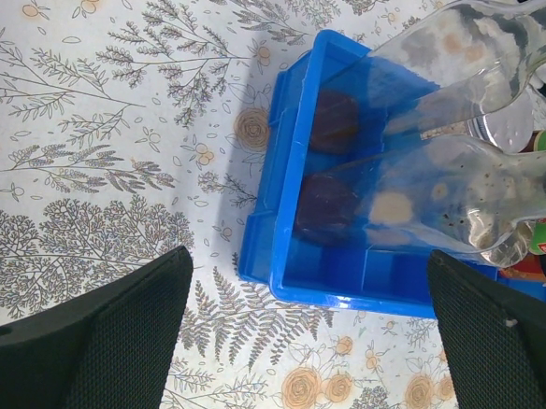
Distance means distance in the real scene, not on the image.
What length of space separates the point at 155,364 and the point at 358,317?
0.304m

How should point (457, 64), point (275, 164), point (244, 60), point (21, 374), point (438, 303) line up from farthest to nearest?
point (244, 60) > point (275, 164) > point (457, 64) > point (438, 303) > point (21, 374)

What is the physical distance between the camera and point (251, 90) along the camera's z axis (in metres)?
0.359

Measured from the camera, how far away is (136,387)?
10.7cm

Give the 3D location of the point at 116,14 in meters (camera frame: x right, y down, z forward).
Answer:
(-0.118, -0.145, 0.318)

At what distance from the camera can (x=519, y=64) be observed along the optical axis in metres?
0.190

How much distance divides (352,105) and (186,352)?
0.234 meters

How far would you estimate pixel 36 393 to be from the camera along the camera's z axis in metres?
0.070

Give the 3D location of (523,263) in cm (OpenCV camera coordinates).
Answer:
(25.0, 6.0, 37.6)

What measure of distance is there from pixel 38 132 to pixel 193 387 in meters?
0.223

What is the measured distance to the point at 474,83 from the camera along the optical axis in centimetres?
21.2

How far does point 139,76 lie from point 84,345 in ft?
0.915

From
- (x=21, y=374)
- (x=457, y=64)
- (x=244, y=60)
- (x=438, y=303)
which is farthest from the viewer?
(x=244, y=60)

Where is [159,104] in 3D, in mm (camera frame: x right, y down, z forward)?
(-89, -79, 328)

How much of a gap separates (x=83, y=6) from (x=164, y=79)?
74mm

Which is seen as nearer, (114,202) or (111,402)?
(111,402)

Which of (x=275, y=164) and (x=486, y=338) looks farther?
(x=275, y=164)

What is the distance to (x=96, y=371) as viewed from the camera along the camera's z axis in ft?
0.289

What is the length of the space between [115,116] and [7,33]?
8.3cm

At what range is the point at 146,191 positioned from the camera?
32.1 cm

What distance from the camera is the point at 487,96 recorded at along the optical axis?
21.1cm

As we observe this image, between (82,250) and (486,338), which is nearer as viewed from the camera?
(486,338)

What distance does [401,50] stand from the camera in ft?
0.804
